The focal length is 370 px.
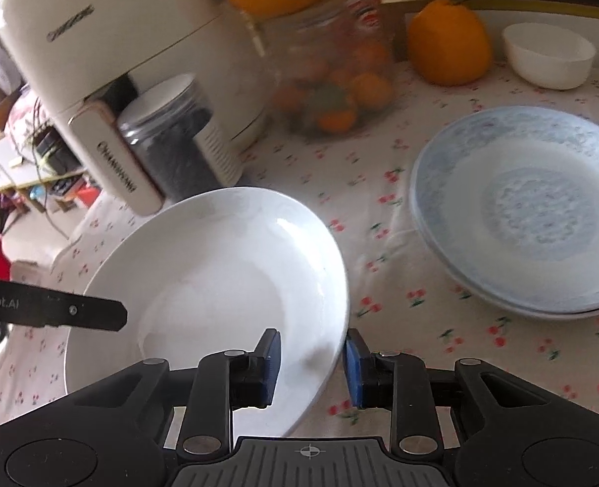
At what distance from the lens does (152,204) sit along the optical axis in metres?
0.31

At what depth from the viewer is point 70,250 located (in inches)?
15.24

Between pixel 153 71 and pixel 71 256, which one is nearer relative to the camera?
pixel 153 71

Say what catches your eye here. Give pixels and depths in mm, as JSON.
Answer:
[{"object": "orange", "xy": [448, 40], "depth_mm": 310}, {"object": "white bowl", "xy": [549, 50], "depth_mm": 322}]

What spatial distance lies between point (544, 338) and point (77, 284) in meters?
0.41

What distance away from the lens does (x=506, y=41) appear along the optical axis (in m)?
0.31

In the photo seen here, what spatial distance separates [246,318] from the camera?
17.8cm

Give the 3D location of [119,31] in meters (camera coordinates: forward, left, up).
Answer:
(0.251, 0.155, 0.181)

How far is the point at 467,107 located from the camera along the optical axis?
0.32 meters

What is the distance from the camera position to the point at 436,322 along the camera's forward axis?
0.20 m

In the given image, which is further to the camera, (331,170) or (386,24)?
(386,24)

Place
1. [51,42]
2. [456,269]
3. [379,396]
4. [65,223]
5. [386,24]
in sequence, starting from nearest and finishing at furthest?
1. [379,396]
2. [456,269]
3. [51,42]
4. [386,24]
5. [65,223]

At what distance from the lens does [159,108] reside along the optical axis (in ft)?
0.77

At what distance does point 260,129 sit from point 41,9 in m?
0.26

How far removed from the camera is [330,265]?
0.15 meters

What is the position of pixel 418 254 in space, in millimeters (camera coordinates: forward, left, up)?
(235, -78, -7)

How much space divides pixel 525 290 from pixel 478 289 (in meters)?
0.04

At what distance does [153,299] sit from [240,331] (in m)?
0.06
